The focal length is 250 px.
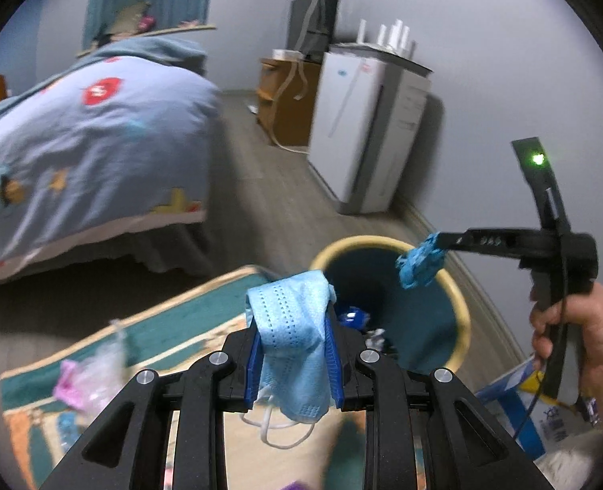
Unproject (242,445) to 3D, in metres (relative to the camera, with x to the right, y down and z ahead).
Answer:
(-0.060, 0.208, 0.188)

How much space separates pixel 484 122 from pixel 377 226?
0.550 meters

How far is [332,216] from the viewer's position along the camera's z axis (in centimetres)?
89.3

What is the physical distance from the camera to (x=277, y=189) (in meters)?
0.974

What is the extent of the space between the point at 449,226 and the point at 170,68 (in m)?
0.900

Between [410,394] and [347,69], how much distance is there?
2.921 ft

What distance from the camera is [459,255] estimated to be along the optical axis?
2.349 feet

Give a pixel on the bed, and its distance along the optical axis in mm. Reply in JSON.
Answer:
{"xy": [95, 146], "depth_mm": 247}

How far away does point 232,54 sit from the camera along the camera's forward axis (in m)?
2.026

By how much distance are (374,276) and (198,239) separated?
0.377 metres

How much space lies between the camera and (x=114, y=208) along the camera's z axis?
0.941ft

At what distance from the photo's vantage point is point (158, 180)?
0.291m

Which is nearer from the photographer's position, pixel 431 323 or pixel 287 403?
pixel 287 403

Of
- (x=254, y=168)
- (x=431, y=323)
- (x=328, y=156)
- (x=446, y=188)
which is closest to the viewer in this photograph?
(x=431, y=323)

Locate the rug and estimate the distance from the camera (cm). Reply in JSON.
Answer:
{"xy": [167, 326], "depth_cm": 26.8}

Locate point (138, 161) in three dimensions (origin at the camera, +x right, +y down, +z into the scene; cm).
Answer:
(-22.2, -11.7, 27.1)

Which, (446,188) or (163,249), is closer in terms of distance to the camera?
(163,249)

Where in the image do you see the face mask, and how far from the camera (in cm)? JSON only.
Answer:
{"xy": [291, 326], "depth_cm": 10.3}

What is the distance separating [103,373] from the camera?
0.171 metres

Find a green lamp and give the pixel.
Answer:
(538, 159)

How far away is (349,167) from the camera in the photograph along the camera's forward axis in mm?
795
